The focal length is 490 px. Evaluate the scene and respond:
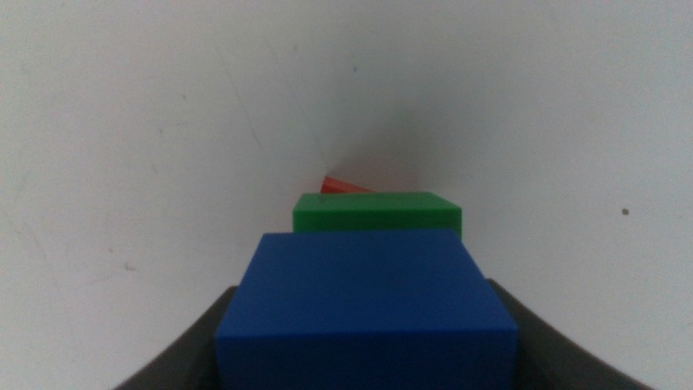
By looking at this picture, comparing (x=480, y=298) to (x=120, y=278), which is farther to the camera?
(x=120, y=278)

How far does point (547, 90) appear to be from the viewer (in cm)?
23.4

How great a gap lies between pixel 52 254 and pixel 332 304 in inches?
7.90

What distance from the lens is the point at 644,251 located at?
0.798ft

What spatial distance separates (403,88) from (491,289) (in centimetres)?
14.8

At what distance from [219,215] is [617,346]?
20.9 centimetres

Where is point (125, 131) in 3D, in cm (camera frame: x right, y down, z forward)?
(-10.4, -3.0, 23.3)

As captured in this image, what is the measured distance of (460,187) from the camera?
23.8 cm

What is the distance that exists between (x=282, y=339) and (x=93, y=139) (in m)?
0.189

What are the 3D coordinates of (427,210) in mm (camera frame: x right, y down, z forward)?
(25, 5, 150)

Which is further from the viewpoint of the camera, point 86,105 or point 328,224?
point 86,105

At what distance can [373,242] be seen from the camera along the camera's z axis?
0.410ft

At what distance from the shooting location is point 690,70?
0.771ft

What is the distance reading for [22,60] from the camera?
0.229m

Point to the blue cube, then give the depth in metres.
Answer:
(366, 306), 0.094 metres

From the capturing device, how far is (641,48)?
0.233 meters

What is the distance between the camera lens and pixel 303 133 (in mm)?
234

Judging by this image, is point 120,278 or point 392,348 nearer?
point 392,348
